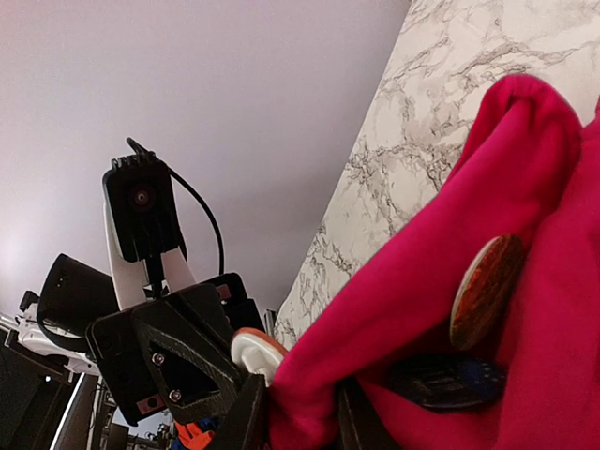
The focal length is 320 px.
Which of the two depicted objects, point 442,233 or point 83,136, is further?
point 83,136

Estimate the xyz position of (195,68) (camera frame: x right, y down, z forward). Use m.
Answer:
(-0.168, -0.267, 0.501)

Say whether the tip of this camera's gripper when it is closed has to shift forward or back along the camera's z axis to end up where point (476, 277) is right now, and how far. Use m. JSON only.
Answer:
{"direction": "back", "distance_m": 0.017}

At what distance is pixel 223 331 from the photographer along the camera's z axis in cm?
12.6

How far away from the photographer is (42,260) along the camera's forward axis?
0.565m

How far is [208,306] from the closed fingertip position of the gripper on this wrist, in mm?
68

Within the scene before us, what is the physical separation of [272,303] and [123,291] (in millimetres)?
522

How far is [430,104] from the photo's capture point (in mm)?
322

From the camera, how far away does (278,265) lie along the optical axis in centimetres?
64.3

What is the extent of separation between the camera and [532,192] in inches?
3.18

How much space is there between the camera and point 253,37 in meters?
0.498

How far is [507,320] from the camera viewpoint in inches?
3.64

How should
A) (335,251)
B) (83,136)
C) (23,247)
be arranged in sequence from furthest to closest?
(23,247) → (83,136) → (335,251)

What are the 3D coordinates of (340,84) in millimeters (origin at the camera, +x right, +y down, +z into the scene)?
(87, -249, 545)

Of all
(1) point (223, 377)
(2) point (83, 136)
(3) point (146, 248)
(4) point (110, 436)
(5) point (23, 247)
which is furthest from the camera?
(4) point (110, 436)

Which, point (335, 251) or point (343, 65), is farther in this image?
point (343, 65)

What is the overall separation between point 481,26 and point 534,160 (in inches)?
11.08

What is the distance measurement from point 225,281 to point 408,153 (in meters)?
0.253

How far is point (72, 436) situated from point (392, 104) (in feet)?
13.233

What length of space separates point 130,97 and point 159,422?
4.025 m

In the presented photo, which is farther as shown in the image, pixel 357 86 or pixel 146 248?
pixel 357 86

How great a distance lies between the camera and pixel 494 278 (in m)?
0.079

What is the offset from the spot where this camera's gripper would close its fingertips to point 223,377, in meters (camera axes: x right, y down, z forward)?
(-0.025, 0.003, 0.010)

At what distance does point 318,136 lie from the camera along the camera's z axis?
0.569 m

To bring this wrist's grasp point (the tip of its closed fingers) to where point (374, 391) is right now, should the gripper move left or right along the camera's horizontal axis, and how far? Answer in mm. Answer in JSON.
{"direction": "right", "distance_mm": 24}

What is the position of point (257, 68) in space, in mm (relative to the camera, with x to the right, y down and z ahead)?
(-61, -268, 518)

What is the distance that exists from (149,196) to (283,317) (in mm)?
464
